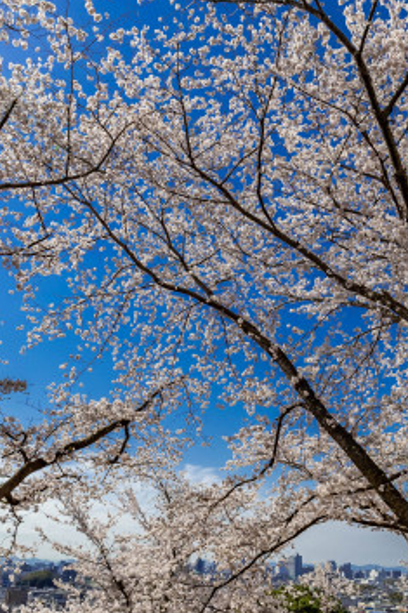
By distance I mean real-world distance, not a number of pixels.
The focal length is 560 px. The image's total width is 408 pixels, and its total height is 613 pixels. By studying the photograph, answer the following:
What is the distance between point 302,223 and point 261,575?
6.01 metres

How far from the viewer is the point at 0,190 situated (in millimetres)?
6737

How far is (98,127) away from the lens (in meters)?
7.88

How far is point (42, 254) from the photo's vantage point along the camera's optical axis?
7357 mm

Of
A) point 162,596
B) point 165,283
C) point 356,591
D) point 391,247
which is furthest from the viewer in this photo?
point 356,591

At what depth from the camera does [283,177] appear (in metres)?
7.80

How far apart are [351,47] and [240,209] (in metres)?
2.41

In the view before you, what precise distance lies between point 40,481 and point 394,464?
4784mm

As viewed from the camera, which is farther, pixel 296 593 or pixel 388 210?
pixel 296 593

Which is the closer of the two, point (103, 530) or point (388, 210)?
point (388, 210)

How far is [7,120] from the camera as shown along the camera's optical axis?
689 centimetres

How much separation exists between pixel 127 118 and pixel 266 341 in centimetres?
344

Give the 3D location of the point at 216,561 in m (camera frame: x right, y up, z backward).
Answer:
(0.22, -4.12, -8.81)

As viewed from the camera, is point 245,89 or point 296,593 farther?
point 296,593

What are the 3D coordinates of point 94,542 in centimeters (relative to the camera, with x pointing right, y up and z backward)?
(-236, -519, -1219)

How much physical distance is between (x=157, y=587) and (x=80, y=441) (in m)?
5.47

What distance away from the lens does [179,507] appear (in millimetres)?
8346

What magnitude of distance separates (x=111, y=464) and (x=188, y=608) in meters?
4.63

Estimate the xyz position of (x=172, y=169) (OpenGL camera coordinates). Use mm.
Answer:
(-426, 1976, -8346)

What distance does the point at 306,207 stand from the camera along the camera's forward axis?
786cm

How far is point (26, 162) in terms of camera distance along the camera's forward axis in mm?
7460

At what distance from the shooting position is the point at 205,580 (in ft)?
27.2

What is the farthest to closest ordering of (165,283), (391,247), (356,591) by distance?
(356,591), (165,283), (391,247)
